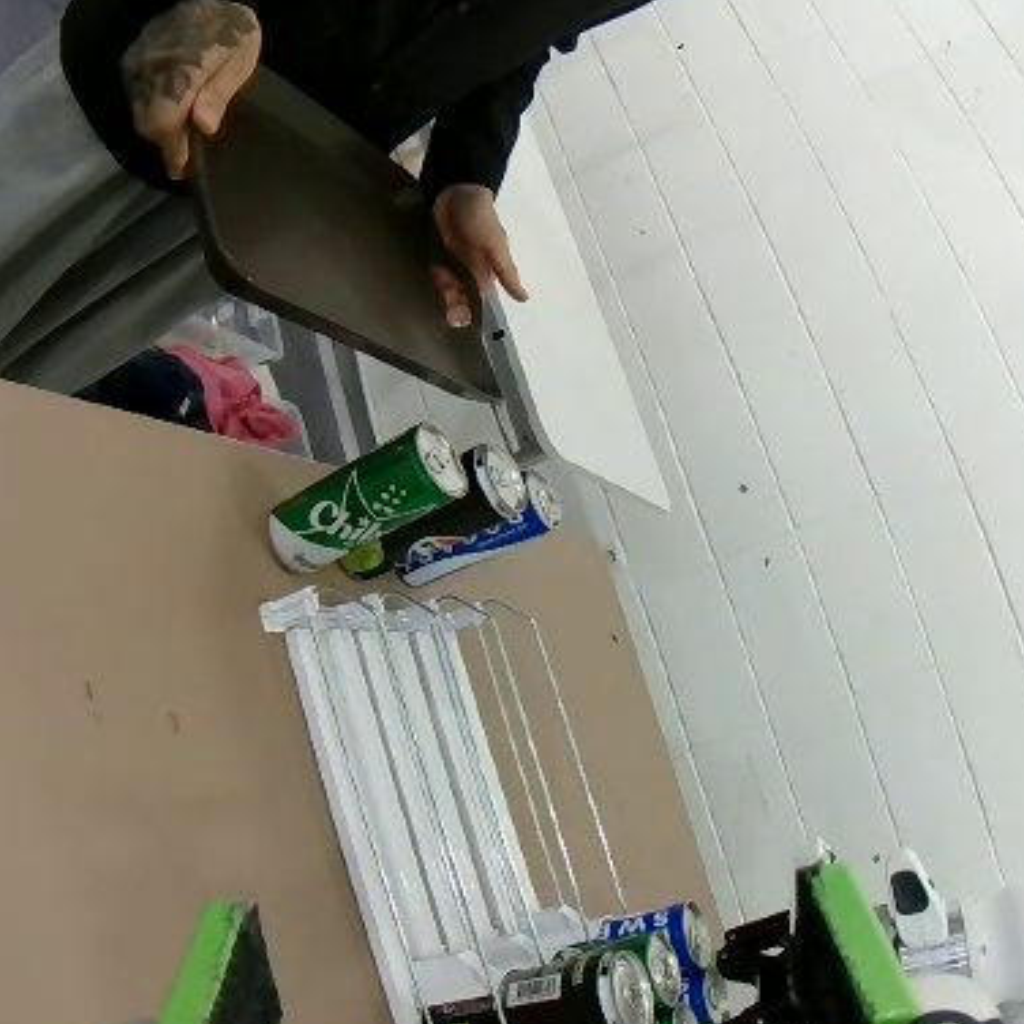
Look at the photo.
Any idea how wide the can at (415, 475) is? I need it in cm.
4.7 centimeters
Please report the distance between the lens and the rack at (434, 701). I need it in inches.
28.8 inches
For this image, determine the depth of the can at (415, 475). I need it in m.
0.581 meters
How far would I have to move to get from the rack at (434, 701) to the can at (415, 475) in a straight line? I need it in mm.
213 millimeters
